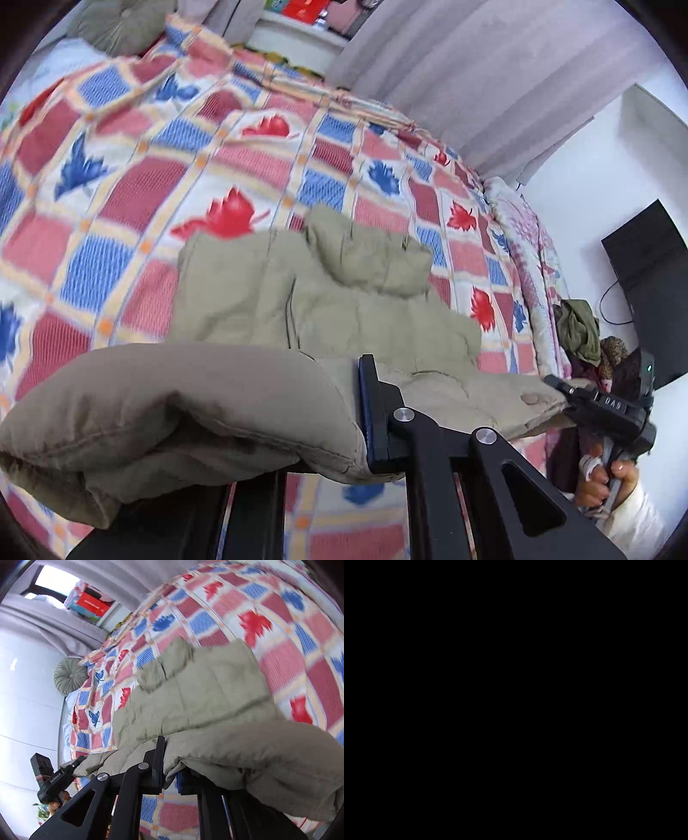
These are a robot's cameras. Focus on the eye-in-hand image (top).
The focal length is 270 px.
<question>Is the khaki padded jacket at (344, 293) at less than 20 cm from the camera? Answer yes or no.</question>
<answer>no</answer>
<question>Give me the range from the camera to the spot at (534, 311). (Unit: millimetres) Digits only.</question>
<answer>747</answer>
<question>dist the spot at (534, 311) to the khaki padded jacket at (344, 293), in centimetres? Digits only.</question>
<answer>74.6</answer>
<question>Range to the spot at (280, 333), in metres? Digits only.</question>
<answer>0.305</answer>
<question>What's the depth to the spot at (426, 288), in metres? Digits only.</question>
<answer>0.487</answer>
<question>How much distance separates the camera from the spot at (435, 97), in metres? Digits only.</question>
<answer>0.748</answer>
